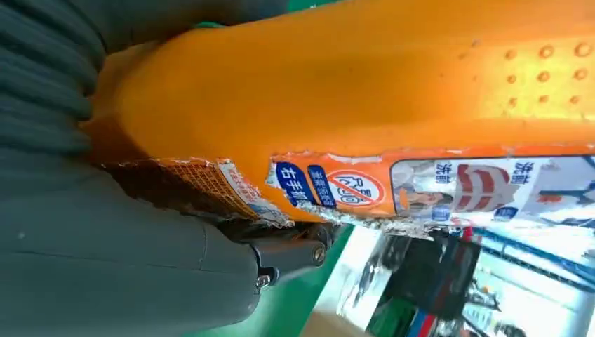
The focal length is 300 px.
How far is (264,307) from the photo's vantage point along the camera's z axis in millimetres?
496
